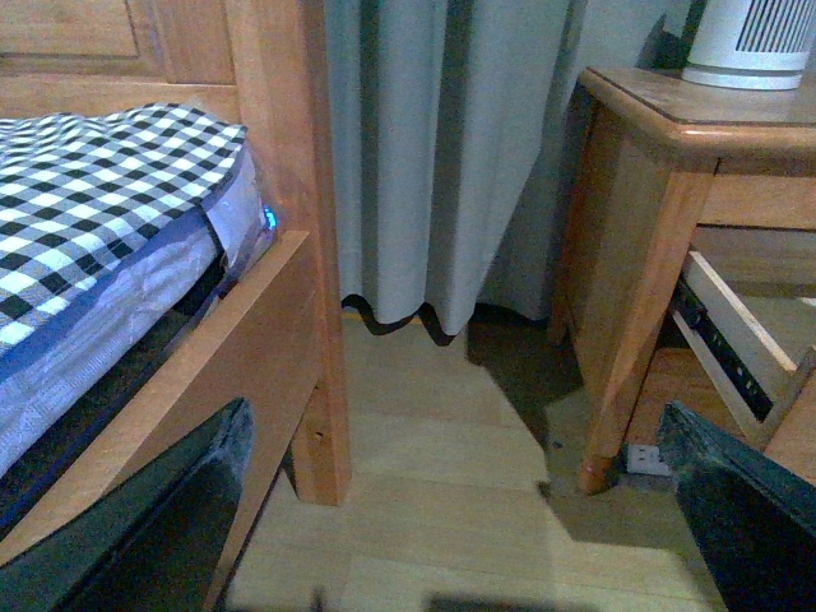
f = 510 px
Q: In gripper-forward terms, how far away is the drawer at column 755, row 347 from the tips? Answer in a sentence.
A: Counting only the direction the gripper points, the drawer at column 755, row 347 is ahead of the jaw tips by 232 mm.
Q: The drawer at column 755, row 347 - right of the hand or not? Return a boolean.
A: true
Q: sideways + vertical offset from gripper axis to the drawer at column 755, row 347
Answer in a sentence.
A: Aligning the claw with the drawer at column 755, row 347 in gripper coordinates takes 248 mm right and 138 mm down.
